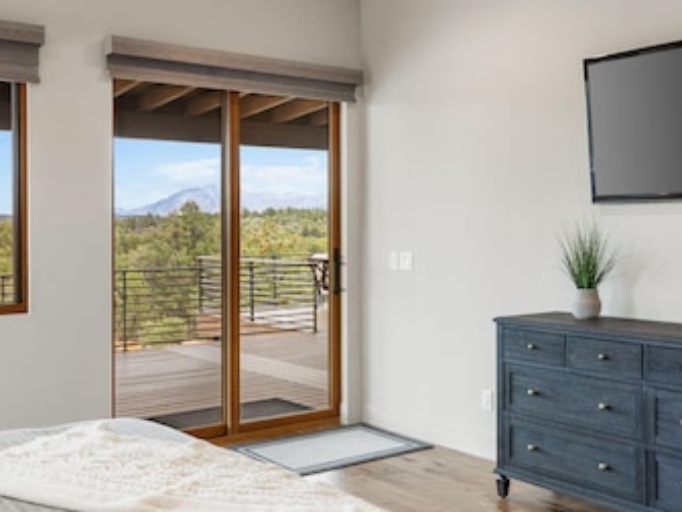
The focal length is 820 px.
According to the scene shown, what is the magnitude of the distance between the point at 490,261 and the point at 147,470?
9.24ft

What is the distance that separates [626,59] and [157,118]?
2463 millimetres

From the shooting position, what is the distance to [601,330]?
137 inches

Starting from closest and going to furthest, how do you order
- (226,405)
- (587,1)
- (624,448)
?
(624,448)
(587,1)
(226,405)

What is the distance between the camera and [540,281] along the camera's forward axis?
4264 mm

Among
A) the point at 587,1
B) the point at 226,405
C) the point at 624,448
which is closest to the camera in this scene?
the point at 624,448

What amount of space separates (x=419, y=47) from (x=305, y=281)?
1.60 meters

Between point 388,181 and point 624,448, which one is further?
point 388,181

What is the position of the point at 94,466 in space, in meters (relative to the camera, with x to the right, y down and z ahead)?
(-0.64, 0.54, 2.10)

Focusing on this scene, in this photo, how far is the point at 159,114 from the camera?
4606 mm

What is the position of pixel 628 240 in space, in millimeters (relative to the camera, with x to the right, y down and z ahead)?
(1322, -71, 3885)

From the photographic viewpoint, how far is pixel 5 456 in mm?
2199

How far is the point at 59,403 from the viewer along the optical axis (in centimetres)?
416

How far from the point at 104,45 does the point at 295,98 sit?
1.30m

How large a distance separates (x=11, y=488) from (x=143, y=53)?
291 cm

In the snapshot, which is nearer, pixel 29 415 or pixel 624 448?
pixel 624 448

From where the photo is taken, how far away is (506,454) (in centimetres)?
390

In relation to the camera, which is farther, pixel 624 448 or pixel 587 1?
pixel 587 1

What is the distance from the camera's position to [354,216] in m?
5.33

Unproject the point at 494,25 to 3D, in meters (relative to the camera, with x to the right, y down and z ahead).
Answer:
(0.82, -1.24, 4.49)

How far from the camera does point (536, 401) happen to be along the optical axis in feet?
12.3

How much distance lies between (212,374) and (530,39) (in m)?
2.57

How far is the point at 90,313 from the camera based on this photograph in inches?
168
